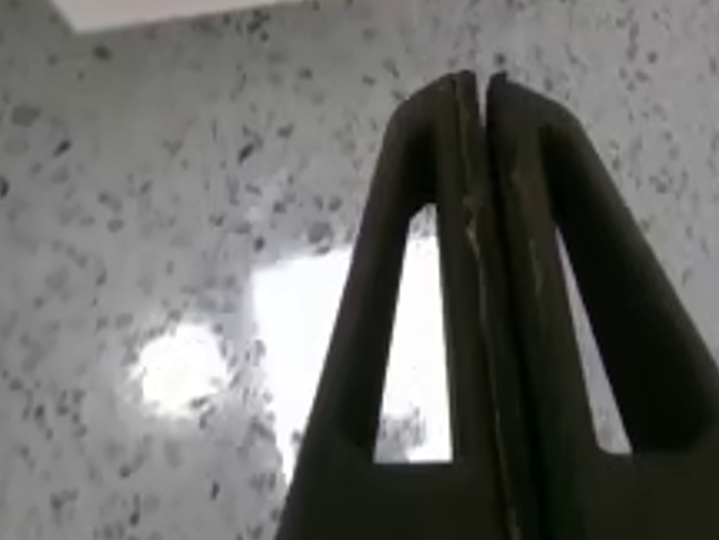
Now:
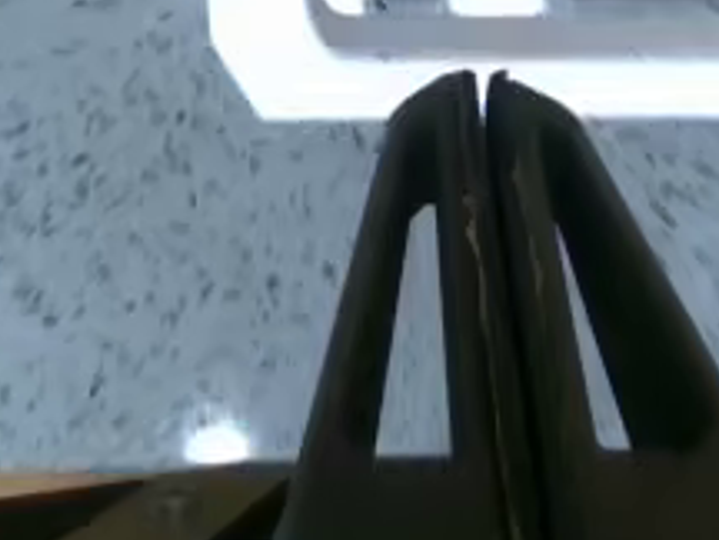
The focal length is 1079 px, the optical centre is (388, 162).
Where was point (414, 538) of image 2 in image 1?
on the gripper
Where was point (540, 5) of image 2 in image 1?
out of view
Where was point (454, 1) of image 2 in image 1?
out of view
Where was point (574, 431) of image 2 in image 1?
on the gripper
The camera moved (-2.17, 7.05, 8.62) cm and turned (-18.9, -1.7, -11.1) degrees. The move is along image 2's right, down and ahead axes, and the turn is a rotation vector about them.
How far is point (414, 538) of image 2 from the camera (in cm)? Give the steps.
In image 1: it moves with the camera, so can't triangulate
Estimated depth ≈ 7.7 cm
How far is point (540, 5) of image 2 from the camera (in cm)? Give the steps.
In image 1: out of view, so can't triangulate
Estimated depth ≈ 19.9 cm
